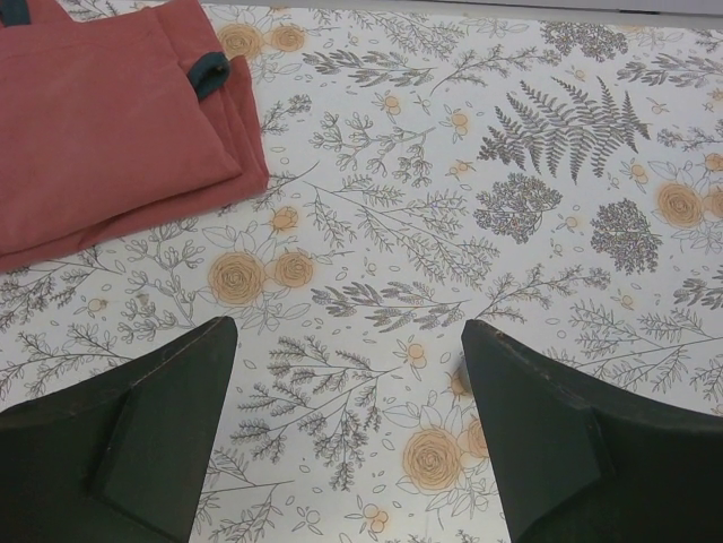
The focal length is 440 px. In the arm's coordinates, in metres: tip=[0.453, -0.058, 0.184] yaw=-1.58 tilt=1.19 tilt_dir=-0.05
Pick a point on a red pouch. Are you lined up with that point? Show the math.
Red pouch: pixel (102, 113)
Where the gripper would land if lowered straight down: (326, 374)
Offset right in the picture ~ -0.164 m
Offset up in the picture ~ 0.173 m
Picture right, in the arm's axes = (cos(yaw), sin(yaw)) = (cos(-1.58), sin(-1.58)) = (-0.009, -1.000)
Picture up, in the arm's axes = (-sin(yaw), cos(yaw)) = (1.000, -0.009)
Move = offset right * picture right + offset up * picture up = -0.164 * (-0.009, -1.000) + 0.173 * (1.000, -0.009) = (0.174, 0.162) m
Goal = tip + move = (0.453, -0.058) + (0.174, 0.162) = (0.627, 0.104) m
Distance to move = sqrt(0.174**2 + 0.162**2) = 0.238 m
Lined up (within 0.02 m)? 0.238 >= 0.02, so no
